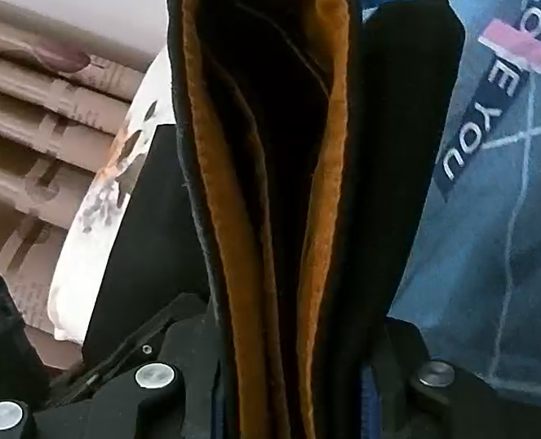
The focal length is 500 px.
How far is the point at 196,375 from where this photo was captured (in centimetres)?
9.0

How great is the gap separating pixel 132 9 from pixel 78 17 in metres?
0.172

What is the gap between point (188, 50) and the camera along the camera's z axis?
9.0 cm

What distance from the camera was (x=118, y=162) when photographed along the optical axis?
2.761 feet

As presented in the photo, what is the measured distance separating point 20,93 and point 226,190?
3.436 ft

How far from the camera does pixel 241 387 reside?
0.283 feet

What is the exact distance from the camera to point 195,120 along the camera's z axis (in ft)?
0.295

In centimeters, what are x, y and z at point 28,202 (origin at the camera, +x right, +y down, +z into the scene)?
(-50.3, -2.3, 96.2)

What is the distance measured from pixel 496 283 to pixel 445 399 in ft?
0.542

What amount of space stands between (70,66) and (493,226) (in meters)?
1.006

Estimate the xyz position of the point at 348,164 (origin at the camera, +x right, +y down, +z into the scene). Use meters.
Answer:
(0.015, -0.010, 0.095)

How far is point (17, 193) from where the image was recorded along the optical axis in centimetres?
95.1

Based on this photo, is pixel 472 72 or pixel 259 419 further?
pixel 472 72

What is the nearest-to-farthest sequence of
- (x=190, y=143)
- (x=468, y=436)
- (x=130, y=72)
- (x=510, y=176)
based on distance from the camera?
(x=468, y=436) < (x=190, y=143) < (x=510, y=176) < (x=130, y=72)

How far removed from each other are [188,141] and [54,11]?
1085 millimetres

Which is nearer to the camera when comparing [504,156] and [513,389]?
[513,389]

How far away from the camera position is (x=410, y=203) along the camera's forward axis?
102 millimetres

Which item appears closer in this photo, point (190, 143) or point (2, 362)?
point (190, 143)

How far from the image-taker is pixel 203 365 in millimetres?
93

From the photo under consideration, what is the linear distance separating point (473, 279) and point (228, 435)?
0.191 metres

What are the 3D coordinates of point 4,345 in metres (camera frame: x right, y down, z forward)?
(-0.156, 0.079, 0.261)

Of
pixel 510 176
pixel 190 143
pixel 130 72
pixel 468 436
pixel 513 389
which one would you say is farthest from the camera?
pixel 130 72

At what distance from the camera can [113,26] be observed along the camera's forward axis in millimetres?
988
